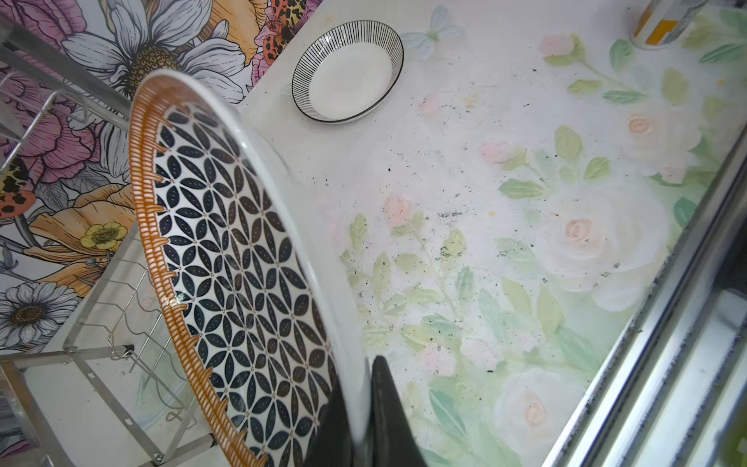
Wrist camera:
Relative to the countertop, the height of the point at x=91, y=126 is 15 cm.
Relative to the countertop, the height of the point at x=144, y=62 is 15 cm.
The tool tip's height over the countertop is 26 cm.
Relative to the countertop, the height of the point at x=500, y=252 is 0 cm.
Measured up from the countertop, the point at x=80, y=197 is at 10 cm.
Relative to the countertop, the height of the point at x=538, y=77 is 0 cm.
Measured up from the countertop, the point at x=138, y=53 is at 16 cm.
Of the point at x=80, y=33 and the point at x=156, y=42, the point at x=156, y=42 is lower.
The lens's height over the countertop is 36 cm.
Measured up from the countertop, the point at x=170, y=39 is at 14 cm.
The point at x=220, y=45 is 8 cm above the countertop.
